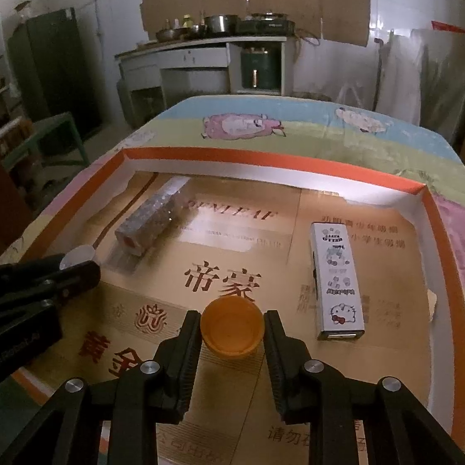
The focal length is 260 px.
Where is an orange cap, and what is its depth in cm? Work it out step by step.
Pixel: (233, 322)
Edges: (229, 295), (235, 358)
Span in the image = √((235 − 229)² + (358 − 295)²) = 63 px
True span ≈ 2.9 cm
Depth = focal length × true span / span in the image = 260 × 2.9 / 63 = 12.0 cm
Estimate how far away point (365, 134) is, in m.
0.306
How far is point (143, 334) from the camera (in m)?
0.142
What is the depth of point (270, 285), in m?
0.156
